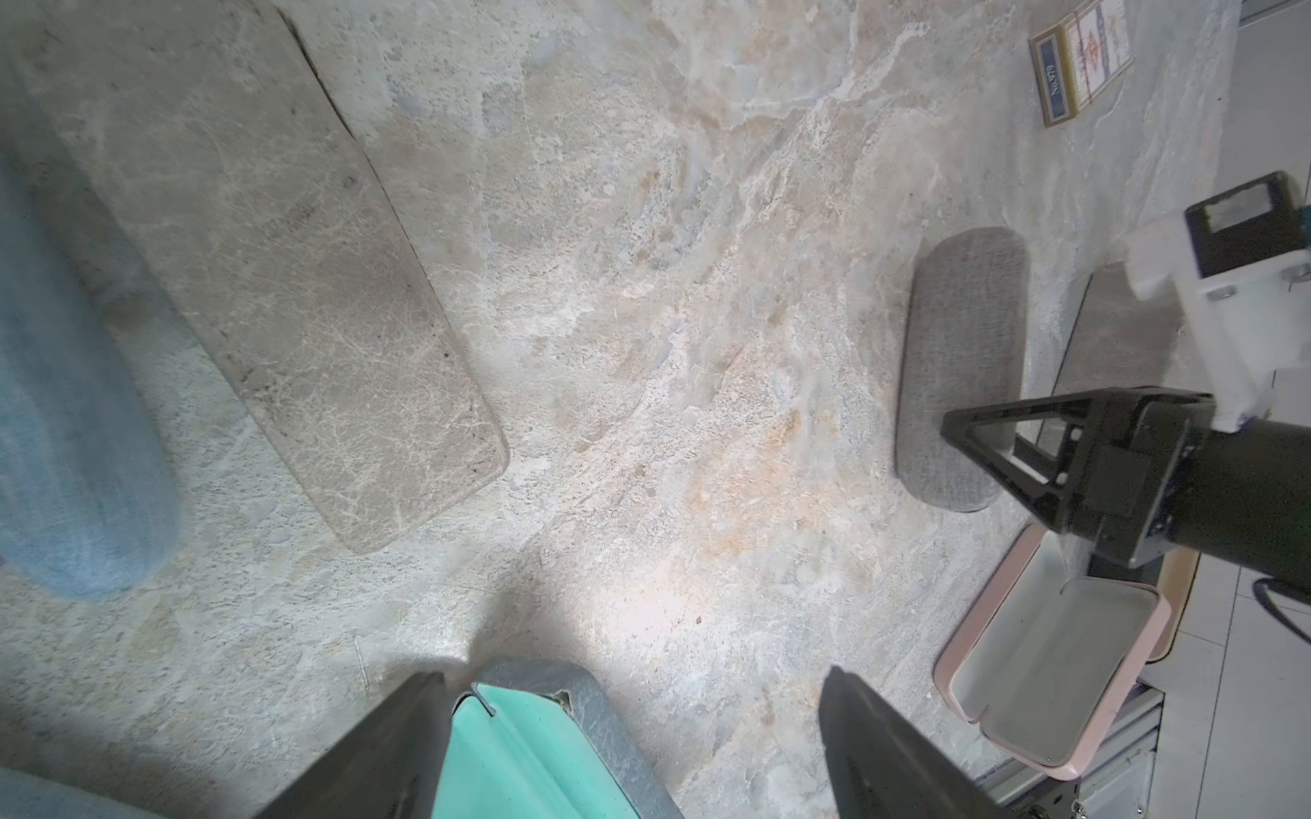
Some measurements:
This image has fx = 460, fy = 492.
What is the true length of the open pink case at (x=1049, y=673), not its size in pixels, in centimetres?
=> around 15.9 centimetres
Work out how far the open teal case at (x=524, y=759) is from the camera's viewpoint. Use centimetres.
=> around 21.9 centimetres
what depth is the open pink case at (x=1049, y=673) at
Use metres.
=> around 0.358 metres
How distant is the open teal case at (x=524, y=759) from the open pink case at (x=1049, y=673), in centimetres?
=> around 40.4 centimetres
